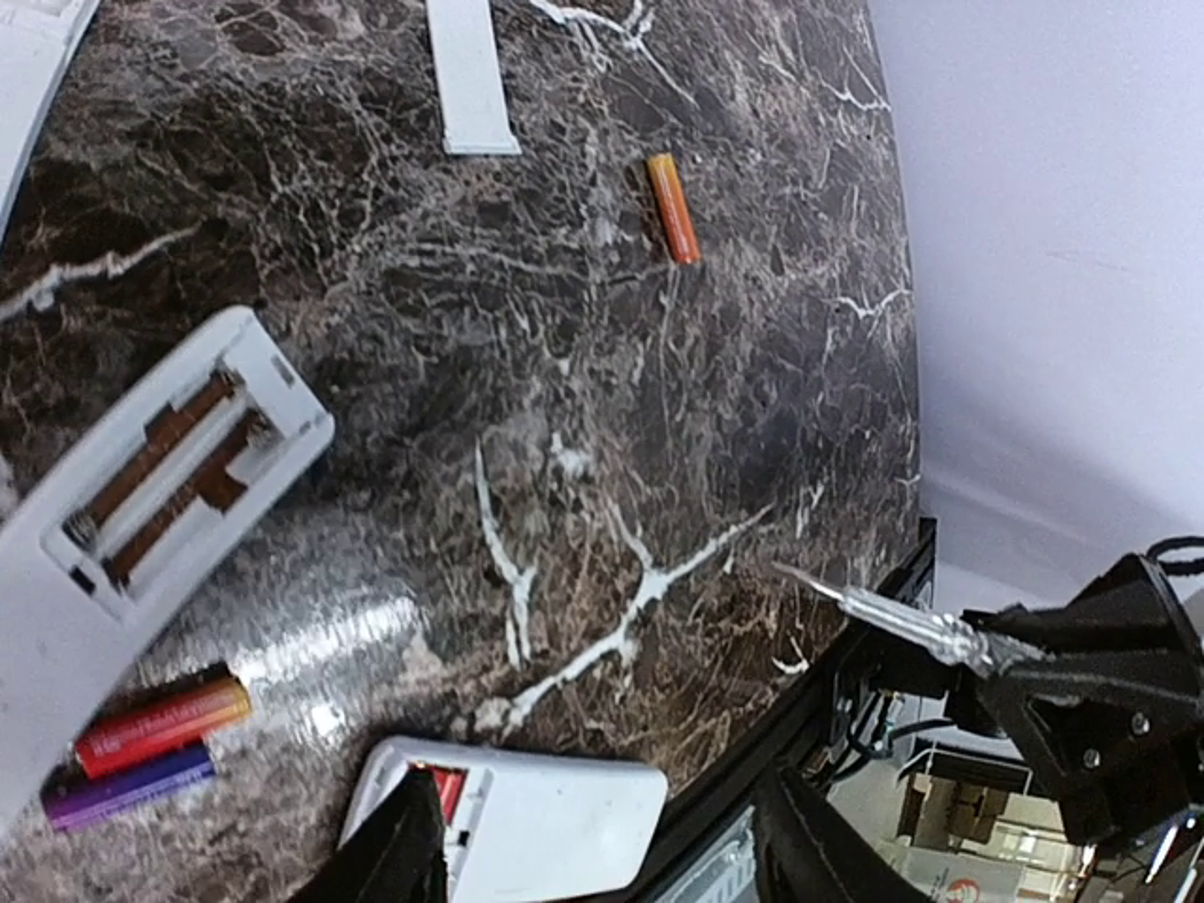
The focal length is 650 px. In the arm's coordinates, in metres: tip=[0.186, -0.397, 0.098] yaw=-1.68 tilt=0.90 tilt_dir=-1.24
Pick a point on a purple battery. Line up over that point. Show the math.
Purple battery: pixel (78, 807)
Spot straight below the gripper: (340, 654)
Error right in the picture ≈ -0.075 m
Error up in the picture ≈ -0.018 m
Picture right, in the arm's axes = (cos(yaw), sin(yaw)) = (cos(-1.68), sin(-1.68)) = (-0.109, -0.994)
Picture up, in the arm's axes = (-sin(yaw), cos(yaw)) = (0.994, -0.109)
Move = error right * picture right + error up * picture up = -0.075 * (-0.109, -0.994) + (-0.018) * (0.994, -0.109) = (-0.010, 0.077) m
New position = tip + move = (0.186, -0.397) + (-0.010, 0.077) = (0.176, -0.320) m
Length of the move = sqrt((-0.010)^2 + 0.077^2) = 0.078 m
Lined up already (within 0.02 m)? 0.078 >= 0.02, so no
